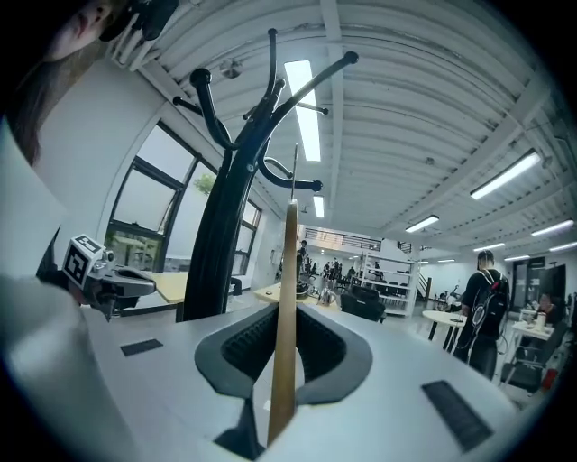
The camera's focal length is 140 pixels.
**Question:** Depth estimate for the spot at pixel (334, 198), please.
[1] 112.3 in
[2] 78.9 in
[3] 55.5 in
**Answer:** [1] 112.3 in

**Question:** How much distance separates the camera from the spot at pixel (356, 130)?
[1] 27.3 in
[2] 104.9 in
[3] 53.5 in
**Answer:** [3] 53.5 in

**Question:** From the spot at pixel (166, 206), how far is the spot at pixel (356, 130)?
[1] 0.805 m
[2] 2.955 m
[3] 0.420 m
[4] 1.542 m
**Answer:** [2] 2.955 m

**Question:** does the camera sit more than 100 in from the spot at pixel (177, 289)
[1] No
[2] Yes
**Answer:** [1] No

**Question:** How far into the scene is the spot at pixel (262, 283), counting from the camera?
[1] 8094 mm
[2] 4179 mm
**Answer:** [2] 4179 mm

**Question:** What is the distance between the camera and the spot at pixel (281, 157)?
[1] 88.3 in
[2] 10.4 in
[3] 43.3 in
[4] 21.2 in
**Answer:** [1] 88.3 in

